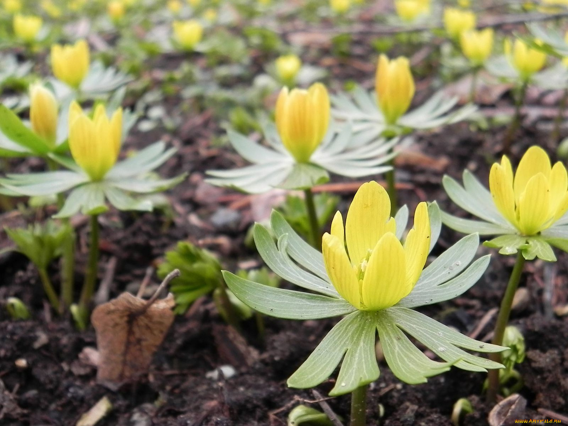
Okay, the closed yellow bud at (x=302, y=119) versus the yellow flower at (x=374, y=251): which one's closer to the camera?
The yellow flower is the nearer one.
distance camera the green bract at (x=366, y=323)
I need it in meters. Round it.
0.13 m or so.
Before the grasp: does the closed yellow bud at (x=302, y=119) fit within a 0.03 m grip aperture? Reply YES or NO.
YES
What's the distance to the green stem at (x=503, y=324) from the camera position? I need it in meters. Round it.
Roughly 0.14 m.
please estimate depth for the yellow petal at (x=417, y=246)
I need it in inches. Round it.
The yellow petal at (x=417, y=246) sits about 5 in away.
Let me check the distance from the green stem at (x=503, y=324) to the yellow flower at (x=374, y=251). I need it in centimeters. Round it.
It comes to 4 cm.
